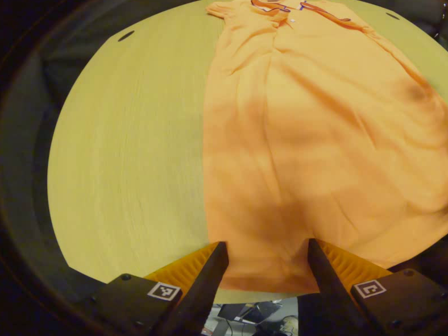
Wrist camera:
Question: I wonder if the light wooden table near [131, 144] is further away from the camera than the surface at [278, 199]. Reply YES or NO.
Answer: YES

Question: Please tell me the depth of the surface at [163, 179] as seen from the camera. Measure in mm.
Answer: 160 mm

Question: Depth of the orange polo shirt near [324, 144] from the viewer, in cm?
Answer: 13 cm

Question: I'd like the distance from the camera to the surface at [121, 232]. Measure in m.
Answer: 0.16 m

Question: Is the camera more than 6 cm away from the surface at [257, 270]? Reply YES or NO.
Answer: YES

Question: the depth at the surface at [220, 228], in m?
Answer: 0.14 m

